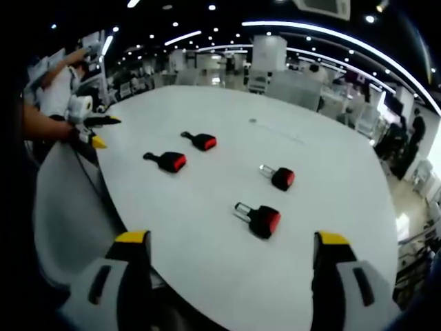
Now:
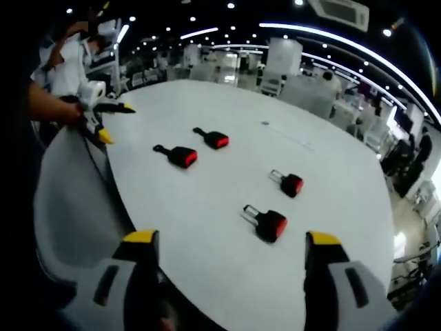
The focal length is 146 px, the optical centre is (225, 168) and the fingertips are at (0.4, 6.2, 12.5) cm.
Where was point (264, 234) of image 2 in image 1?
[257, 230]
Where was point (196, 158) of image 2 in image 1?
[185, 162]
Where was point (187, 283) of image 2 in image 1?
[183, 284]
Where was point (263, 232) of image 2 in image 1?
[256, 228]
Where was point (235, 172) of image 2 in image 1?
[224, 172]
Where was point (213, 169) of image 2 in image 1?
[202, 171]
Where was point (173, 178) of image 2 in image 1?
[164, 183]
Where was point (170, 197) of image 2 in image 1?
[162, 202]
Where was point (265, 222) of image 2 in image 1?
[257, 218]
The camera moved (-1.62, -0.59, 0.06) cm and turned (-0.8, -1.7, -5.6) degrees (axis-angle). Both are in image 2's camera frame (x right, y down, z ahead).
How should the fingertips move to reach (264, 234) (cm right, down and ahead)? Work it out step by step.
Match in image 1: (257, 230)
Lens distortion: small
Corrected for the turn = (257, 230) rotated by (0.8, 1.7, 5.6) degrees = (255, 231)
Parallax in x = 255 - 264 = -9 px, too small to triangulate
Depth ≈ 22.8 cm
Right of the camera ≈ 6.7 cm
Down from the camera ≈ 11.4 cm
Offset = (right, down, depth) - fingertips = (6.7, 11.4, 22.8) - (0.4, 6.2, 12.5) = (6.3, 5.2, 10.3) cm
Would the fingertips close on that exact spot? no
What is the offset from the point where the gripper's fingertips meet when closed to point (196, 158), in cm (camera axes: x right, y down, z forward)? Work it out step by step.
Match in image 1: (185, 162)
Lens distortion: small
Corrected for the turn = (185, 162) rotated by (0.8, 1.7, 5.6) degrees = (190, 156)
Parallax in x = 190 - 196 = -6 px, too small to triangulate
Depth ≈ 36.5 cm
Right of the camera ≈ -7.5 cm
Down from the camera ≈ -2.4 cm
Offset = (right, down, depth) - fingertips = (-7.5, -2.4, 36.5) - (0.4, 6.2, 12.5) = (-7.9, -8.6, 24.0) cm
Would the fingertips close on that exact spot? no
